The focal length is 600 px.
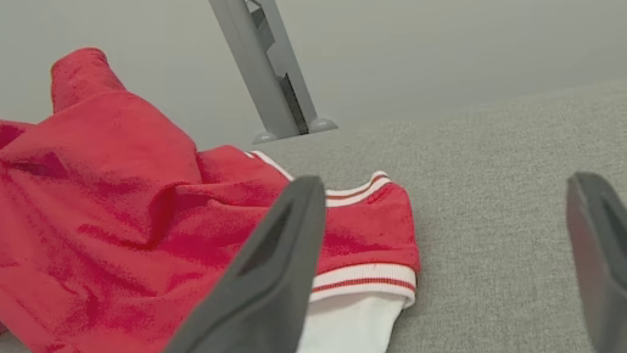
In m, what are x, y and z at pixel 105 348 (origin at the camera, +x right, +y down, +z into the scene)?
(-0.085, 0.071, 0.288)

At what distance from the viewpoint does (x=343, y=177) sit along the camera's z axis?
0.39m

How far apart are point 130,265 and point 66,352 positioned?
0.05m

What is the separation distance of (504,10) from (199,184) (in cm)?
44.8

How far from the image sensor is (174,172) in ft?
1.09

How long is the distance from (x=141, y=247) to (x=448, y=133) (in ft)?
0.65

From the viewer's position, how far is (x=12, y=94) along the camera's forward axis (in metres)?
0.84

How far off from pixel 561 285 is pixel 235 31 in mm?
562

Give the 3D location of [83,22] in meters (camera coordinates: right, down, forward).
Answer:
(-0.267, -0.184, 0.756)

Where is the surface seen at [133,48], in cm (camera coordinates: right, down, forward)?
(-21.2, -15.6, 76.4)

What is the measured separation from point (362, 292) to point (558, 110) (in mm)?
209

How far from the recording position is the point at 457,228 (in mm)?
303

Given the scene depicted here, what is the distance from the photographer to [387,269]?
0.864 feet

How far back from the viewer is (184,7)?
719 millimetres

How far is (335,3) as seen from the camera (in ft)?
2.25

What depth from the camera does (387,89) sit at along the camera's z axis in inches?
29.02

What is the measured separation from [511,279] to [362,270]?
6.5 cm

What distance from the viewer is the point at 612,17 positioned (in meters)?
0.61
